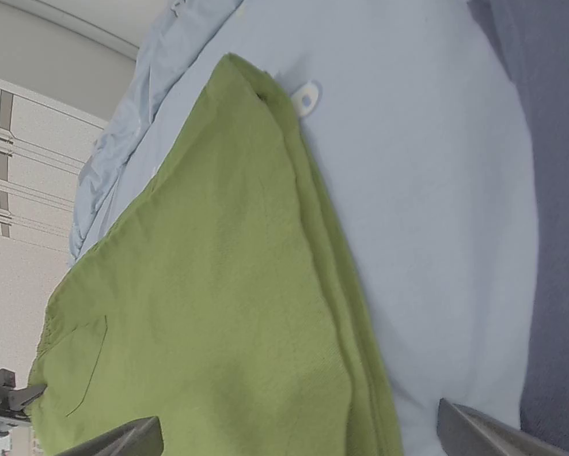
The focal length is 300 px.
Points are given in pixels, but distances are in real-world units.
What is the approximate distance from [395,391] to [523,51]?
4.24 inches

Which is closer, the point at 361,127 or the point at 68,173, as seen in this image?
the point at 361,127

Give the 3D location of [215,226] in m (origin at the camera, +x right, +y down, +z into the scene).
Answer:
(-0.035, -0.001, 0.151)

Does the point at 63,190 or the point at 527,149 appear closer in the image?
the point at 527,149

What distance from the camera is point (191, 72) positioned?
0.427 metres

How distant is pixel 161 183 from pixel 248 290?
14.1cm

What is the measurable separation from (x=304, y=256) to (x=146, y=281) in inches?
5.75

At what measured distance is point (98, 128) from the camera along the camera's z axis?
1.206 m

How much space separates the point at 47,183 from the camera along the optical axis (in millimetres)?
1431

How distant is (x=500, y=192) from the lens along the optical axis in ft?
0.231

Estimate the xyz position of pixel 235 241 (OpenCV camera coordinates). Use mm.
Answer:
(-22, 6, 136)

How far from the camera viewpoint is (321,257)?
0.103m

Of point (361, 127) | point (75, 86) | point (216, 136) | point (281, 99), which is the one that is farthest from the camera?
point (75, 86)

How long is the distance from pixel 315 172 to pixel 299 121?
4.3 centimetres

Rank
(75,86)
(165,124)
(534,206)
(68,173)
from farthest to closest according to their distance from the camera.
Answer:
(68,173)
(75,86)
(165,124)
(534,206)

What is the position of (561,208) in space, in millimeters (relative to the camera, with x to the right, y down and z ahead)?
(60, -7, 50)

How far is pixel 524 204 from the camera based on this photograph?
6.4cm

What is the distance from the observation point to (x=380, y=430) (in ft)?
0.222

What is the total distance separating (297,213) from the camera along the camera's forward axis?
4.65 inches

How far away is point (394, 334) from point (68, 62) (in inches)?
66.14

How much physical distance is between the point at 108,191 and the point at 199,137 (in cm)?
66.0

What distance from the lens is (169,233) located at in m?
0.192

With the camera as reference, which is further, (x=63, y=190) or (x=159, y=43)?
(x=63, y=190)
